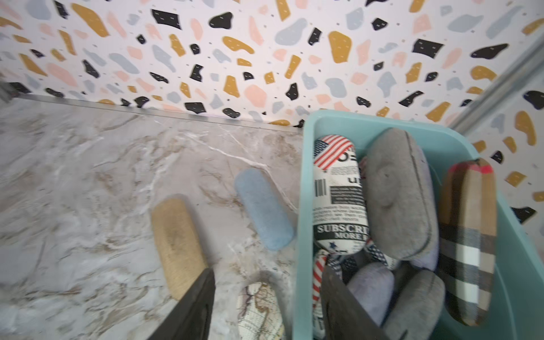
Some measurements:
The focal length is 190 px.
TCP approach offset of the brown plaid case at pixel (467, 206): 9.6 cm
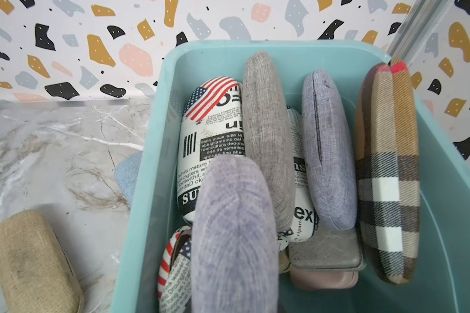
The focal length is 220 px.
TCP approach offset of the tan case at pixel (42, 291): 9.6 cm
